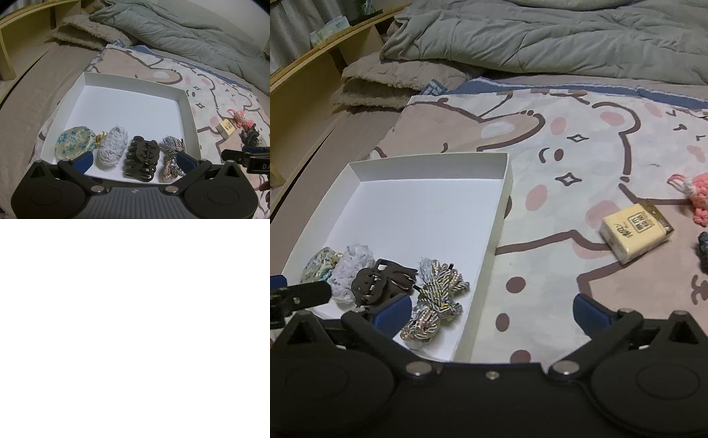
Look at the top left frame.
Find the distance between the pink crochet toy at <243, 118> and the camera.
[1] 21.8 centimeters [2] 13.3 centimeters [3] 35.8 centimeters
3

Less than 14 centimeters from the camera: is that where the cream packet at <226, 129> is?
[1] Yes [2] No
2

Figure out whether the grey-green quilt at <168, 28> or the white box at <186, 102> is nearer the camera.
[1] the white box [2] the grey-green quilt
1

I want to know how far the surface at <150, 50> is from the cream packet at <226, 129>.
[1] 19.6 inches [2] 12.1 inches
1

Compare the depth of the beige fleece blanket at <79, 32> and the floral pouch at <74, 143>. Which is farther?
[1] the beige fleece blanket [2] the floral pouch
1

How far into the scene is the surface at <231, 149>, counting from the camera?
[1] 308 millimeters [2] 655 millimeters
1

